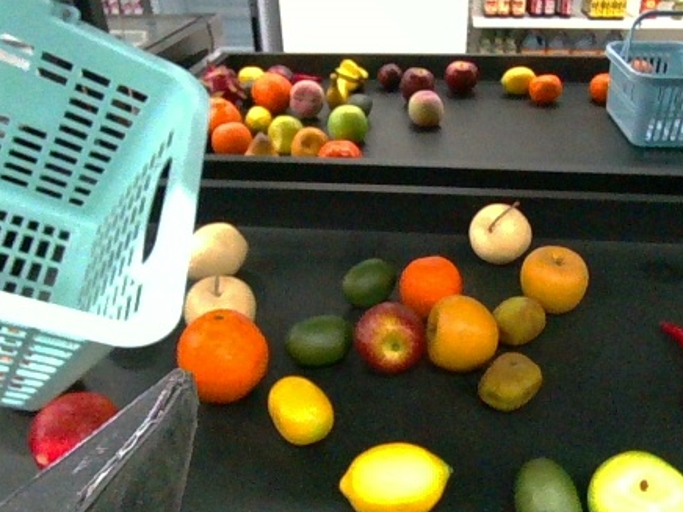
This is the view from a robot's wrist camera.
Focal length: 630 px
<question>Camera distance of the yellow lemon seen at (x=395, y=484)?</question>
<answer>530 millimetres</answer>
<question>I want to know how far the avocado seen at (x=547, y=506) is from the camera.</question>
<answer>512 millimetres</answer>
<question>The green apple seen at (x=641, y=506) or the orange seen at (x=224, y=356), which one's closer?</question>
<answer>The green apple</answer>
<question>Which is more close to camera, the shelf seen at (x=599, y=279) or the small blue basket seen at (x=669, y=91)?</question>
<answer>The shelf</answer>
<question>What's the depth to the spot at (x=33, y=204)?</question>
<answer>658 millimetres</answer>
<question>How far away from the viewer does the small yellow fruit seen at (x=303, y=409) sit?</question>
<answer>623 millimetres</answer>
